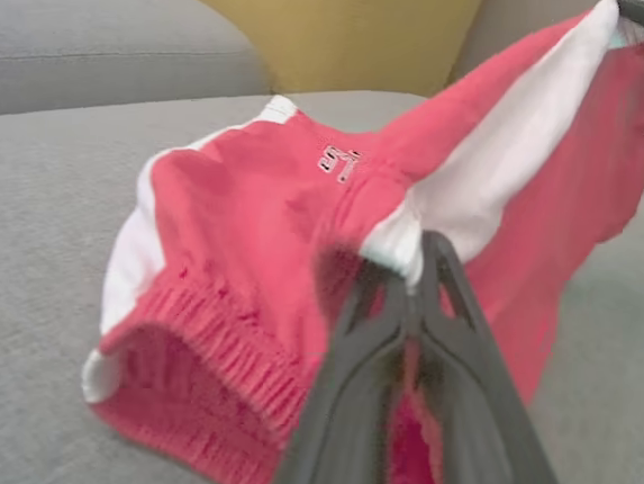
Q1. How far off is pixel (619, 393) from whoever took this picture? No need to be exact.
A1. 27 centimeters

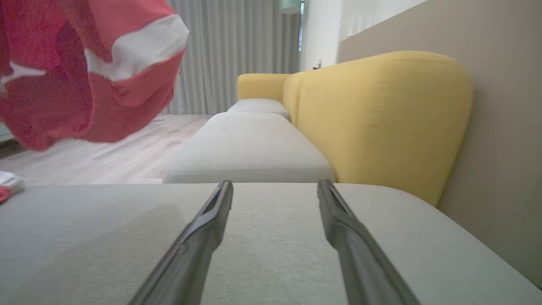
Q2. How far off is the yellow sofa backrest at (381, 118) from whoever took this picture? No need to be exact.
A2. 56 centimeters

